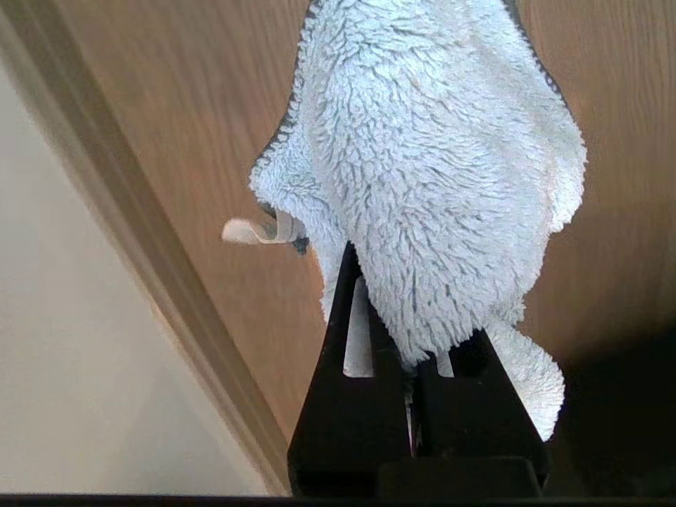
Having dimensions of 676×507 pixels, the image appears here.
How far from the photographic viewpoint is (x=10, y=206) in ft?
1.109

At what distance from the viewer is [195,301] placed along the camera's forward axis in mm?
516

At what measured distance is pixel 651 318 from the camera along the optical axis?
47.6 cm

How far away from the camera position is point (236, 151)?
1.404 ft

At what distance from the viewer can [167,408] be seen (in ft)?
1.567

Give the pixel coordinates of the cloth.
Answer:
[431,177]

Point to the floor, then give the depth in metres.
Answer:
(663, 140), 0.387 metres

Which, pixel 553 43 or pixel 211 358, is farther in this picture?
pixel 211 358

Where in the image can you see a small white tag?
(251,232)

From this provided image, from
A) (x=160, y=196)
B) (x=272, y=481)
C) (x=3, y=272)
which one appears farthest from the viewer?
(x=272, y=481)

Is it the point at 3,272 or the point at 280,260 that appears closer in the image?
the point at 3,272

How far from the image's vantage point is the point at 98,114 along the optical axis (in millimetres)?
410

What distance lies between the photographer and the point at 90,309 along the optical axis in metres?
0.396

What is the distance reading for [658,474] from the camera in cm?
30.6

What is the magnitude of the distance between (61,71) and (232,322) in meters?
0.303

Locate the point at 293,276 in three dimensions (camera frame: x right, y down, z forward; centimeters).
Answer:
(-4.7, 2.5, 50.2)

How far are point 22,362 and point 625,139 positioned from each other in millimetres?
513

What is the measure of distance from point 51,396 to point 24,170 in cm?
17.2

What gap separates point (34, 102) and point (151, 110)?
0.285ft

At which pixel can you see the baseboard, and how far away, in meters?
(136, 232), 0.446 meters

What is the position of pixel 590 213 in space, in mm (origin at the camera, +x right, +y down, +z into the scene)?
(242, -39, 429)
